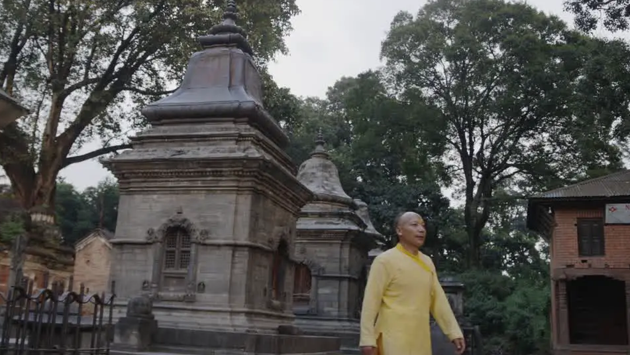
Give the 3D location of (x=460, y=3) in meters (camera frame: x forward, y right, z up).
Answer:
(36.08, 8.31, 9.89)

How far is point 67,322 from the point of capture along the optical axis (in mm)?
6860

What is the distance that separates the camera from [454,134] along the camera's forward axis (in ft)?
118

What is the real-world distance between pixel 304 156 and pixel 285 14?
1598cm

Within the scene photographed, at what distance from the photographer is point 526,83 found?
3226 cm

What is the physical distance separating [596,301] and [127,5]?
67.7 ft

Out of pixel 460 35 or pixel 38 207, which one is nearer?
pixel 38 207

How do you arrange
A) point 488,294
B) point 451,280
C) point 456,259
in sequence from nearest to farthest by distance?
point 451,280 < point 488,294 < point 456,259

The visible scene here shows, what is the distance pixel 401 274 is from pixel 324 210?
1670cm

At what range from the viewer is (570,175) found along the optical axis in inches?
1319

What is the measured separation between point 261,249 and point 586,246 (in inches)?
541

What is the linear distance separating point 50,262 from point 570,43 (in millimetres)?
26933

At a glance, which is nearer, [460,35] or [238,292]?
[238,292]

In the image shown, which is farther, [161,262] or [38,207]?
[38,207]

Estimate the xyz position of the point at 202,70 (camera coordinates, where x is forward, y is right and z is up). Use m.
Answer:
(14.57, -2.58, 2.46)

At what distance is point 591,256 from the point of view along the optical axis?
21.5 metres

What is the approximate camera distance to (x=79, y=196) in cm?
4819

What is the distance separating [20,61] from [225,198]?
15283mm

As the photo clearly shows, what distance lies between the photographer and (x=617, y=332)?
919 inches

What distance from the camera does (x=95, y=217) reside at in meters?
45.8

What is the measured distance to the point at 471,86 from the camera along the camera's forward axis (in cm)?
3403

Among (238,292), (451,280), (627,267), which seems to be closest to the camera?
(238,292)

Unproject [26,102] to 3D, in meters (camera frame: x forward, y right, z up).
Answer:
(23.95, -10.80, 2.81)
